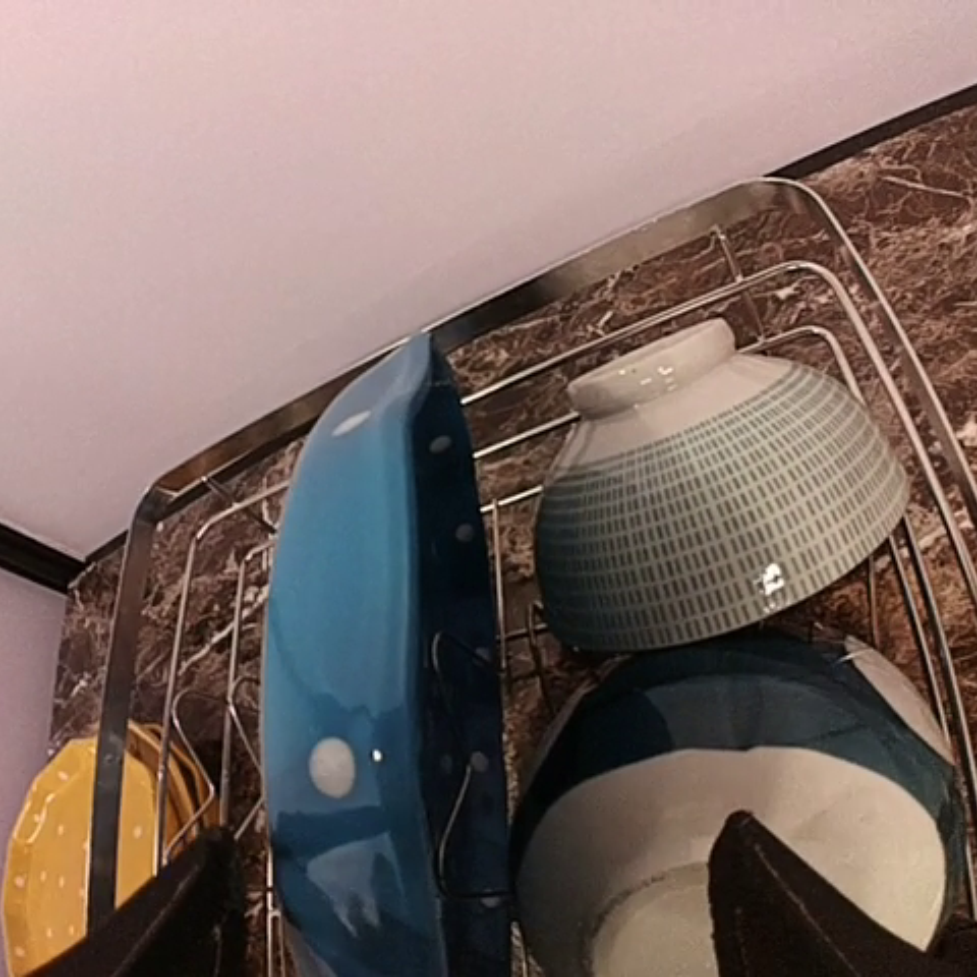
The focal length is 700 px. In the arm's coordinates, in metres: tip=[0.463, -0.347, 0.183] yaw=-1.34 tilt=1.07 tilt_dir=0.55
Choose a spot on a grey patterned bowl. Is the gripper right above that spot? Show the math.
Grey patterned bowl: at (721, 483)
Going straight down, the gripper lands at: (480, 861)
Offset right in the picture: about 0.039 m
Offset up in the picture: about 0.075 m
Picture right, in the arm's axes = (cos(yaw), sin(yaw)) = (cos(-1.34), sin(-1.34)) = (0.229, -0.973)
Picture up, in the arm's axes = (-sin(yaw), cos(yaw)) = (0.973, 0.229)
Move = offset right * picture right + offset up * picture up = 0.039 * (0.229, -0.973) + 0.075 * (0.973, 0.229) = (0.082, -0.021) m
New position = tip + move = (0.463, -0.347) + (0.082, -0.021) = (0.545, -0.368) m
Length of the move = sqrt(0.082^2 + (-0.021)^2) = 0.085 m
Lined up (within 0.02 m)? 0.085 >= 0.02, so no
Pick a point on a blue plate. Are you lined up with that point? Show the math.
Blue plate: at (383, 701)
Going straight down, the gripper lands at: (480, 861)
Offset right in the picture: about 0.000 m
Offset up in the picture: about 0.019 m
Picture right, in the arm's axes = (cos(yaw), sin(yaw)) = (cos(-1.34), sin(-1.34)) = (0.229, -0.973)
Picture up, in the arm's axes = (-sin(yaw), cos(yaw)) = (0.973, 0.229)
Move = offset right * picture right + offset up * picture up = 0.000 * (0.229, -0.973) + 0.019 * (0.973, 0.229) = (0.018, 0.004) m
New position = tip + move = (0.463, -0.347) + (0.018, 0.004) = (0.481, -0.343) m
Length of the move = sqrt(0.018^2 + 0.004^2) = 0.018 m
Lined up (within 0.02 m)? 0.018 < 0.02, so yes
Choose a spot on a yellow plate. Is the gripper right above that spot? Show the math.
Yellow plate: at (43, 890)
Going straight down, the gripper lands at: (480, 861)
Offset right in the picture: about -0.402 m
Offset up in the picture: about -0.035 m
Picture right, in the arm's axes = (cos(yaw), sin(yaw)) = (cos(-1.34), sin(-1.34)) = (0.229, -0.973)
Picture up, in the arm's axes = (-sin(yaw), cos(yaw)) = (0.973, 0.229)
Move = offset right * picture right + offset up * picture up = -0.402 * (0.229, -0.973) + (-0.035) * (0.973, 0.229) = (-0.126, 0.383) m
New position = tip + move = (0.463, -0.347) + (-0.126, 0.383) = (0.337, 0.036) m
Length of the move = sqrt((-0.126)^2 + 0.383^2) = 0.403 m
Lined up (within 0.02 m)? 0.403 >= 0.02, so no
